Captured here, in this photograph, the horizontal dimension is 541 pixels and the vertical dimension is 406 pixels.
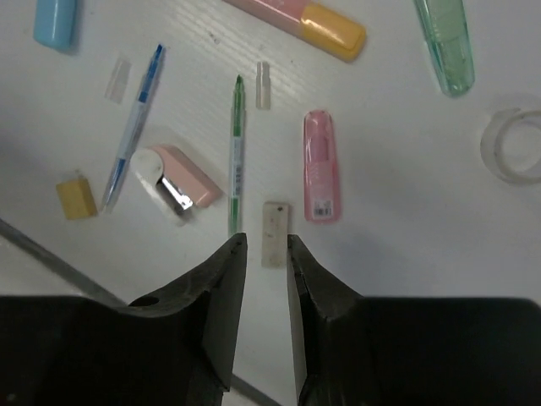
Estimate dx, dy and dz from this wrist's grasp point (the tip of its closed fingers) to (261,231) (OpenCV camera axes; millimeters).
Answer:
(-8, 6, 127)

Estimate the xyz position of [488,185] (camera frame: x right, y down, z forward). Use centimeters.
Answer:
(15.9, -1.1, 24.9)

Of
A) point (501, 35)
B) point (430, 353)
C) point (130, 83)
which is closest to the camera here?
point (430, 353)

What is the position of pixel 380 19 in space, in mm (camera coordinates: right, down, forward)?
(72, -127, 230)

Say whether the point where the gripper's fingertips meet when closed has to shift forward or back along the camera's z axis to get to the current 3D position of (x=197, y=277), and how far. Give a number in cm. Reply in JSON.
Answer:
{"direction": "back", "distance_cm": 5.5}

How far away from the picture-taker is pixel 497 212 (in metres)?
0.25

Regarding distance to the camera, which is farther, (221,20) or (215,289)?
(221,20)

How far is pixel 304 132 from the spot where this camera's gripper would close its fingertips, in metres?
0.12

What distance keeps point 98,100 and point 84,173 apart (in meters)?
0.06

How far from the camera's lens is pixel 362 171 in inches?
10.08

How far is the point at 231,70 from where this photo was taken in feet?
0.81

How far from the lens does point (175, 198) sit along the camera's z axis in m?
0.26

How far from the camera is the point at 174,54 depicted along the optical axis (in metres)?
0.25

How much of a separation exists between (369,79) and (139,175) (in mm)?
184

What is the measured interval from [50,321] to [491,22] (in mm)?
288

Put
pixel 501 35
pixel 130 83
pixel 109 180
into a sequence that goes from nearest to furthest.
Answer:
1. pixel 501 35
2. pixel 130 83
3. pixel 109 180

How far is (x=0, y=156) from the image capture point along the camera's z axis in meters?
0.28

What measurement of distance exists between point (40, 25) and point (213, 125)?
0.14 metres

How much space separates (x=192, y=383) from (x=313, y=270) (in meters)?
0.05

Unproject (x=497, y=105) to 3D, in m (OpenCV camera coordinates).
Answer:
(0.158, -0.068, 0.235)

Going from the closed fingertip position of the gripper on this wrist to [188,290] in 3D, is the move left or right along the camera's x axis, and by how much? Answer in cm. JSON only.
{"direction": "left", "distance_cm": 1.7}

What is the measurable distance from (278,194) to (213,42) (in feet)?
0.41

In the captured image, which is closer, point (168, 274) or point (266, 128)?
point (266, 128)

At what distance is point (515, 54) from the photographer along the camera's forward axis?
0.23 metres

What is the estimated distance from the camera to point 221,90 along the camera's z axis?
0.25 meters

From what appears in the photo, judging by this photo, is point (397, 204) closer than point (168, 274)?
Yes

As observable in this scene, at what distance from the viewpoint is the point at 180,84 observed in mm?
254
